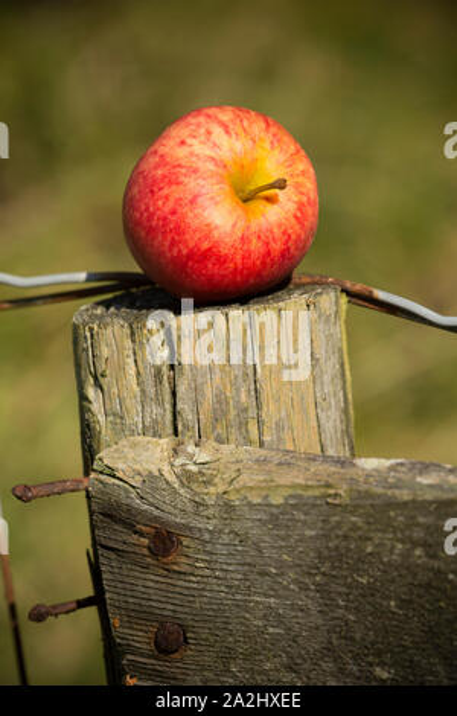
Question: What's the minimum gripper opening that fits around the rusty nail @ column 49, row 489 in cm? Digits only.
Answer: 0.5

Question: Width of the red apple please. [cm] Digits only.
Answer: 7.2

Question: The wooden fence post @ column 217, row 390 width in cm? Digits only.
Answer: 10.2

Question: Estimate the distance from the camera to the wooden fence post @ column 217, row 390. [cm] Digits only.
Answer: 41.4

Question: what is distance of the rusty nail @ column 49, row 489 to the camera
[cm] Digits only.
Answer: 40.5

